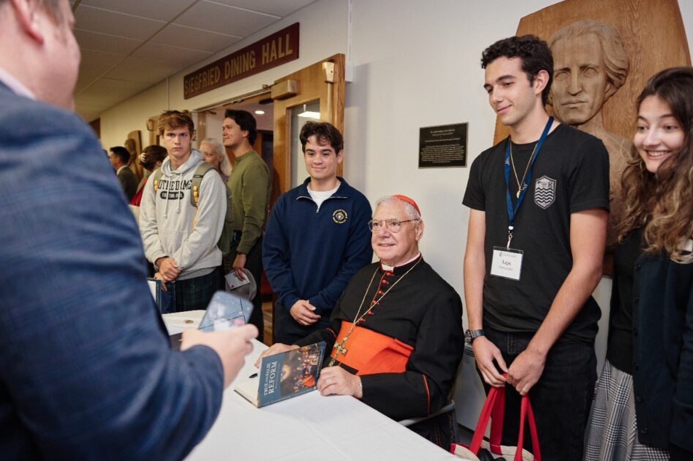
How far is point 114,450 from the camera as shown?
47 centimetres

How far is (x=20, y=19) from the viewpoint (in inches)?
20.6

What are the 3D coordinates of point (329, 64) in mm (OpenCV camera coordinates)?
(-113, -1093, 3044)

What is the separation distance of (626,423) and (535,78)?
1.19m

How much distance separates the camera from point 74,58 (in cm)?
59

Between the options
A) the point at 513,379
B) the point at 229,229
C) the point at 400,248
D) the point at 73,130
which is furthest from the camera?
the point at 229,229

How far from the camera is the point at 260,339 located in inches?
130

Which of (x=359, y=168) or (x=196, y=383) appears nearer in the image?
(x=196, y=383)

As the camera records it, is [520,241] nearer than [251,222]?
Yes

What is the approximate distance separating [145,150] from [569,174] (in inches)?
162

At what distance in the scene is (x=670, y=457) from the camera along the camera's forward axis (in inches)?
49.0

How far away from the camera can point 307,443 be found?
1.14 m

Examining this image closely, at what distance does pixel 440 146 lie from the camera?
2640 mm

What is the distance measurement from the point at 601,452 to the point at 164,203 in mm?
2637

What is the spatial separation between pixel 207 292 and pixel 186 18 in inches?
95.2

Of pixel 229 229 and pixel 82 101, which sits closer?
pixel 229 229

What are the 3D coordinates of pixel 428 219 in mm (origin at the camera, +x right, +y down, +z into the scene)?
(481, -62, 2744)

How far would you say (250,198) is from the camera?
3632 millimetres

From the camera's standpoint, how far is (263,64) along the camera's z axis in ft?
13.6

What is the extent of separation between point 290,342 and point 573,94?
1.79 m

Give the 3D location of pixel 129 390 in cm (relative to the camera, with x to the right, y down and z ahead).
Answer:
(-22, 16, 46)

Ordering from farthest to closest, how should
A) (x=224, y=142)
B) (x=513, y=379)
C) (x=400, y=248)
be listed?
(x=224, y=142) → (x=400, y=248) → (x=513, y=379)

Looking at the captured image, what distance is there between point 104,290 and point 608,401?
166cm
